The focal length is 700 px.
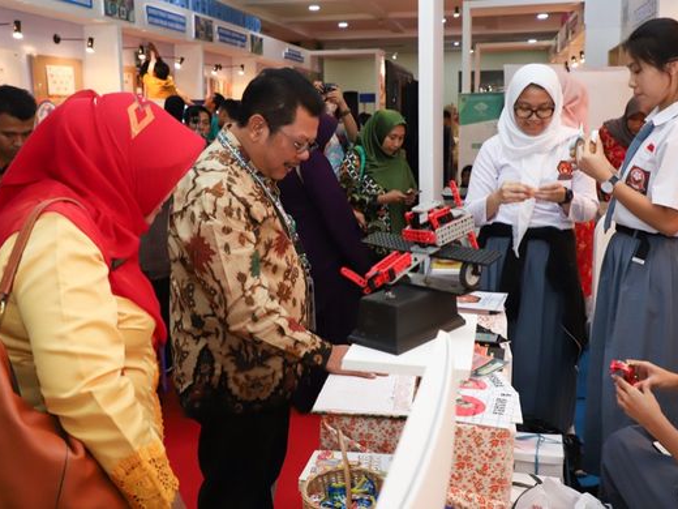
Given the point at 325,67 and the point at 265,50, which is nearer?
the point at 265,50

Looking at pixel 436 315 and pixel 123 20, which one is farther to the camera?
pixel 123 20

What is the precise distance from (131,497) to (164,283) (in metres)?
2.56

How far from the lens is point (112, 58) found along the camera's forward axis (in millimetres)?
7455

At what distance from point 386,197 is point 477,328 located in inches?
84.8

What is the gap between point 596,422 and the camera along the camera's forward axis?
2549mm

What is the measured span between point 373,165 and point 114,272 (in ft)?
10.7

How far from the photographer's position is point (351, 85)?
1822cm

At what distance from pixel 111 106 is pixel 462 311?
1.38 m

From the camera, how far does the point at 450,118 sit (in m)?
6.39

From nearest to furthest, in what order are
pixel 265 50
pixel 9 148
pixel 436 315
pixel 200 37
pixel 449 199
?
pixel 436 315 < pixel 9 148 < pixel 449 199 < pixel 200 37 < pixel 265 50

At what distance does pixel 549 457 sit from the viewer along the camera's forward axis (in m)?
1.84

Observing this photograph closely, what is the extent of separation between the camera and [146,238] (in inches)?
128

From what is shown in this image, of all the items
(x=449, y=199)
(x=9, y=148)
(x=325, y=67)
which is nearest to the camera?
(x=9, y=148)

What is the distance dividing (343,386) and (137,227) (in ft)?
2.57

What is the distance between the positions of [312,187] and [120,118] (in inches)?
75.5

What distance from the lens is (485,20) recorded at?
13649mm

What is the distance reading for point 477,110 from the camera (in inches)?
174

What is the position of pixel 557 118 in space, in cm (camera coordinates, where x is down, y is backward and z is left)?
(-52, -263, -83)

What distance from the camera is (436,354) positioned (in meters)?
0.63

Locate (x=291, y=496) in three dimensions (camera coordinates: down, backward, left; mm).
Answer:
(956, -2767, 187)

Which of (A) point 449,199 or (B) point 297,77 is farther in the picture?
(A) point 449,199

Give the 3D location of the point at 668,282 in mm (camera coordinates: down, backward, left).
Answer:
(93, -2285, -1088)
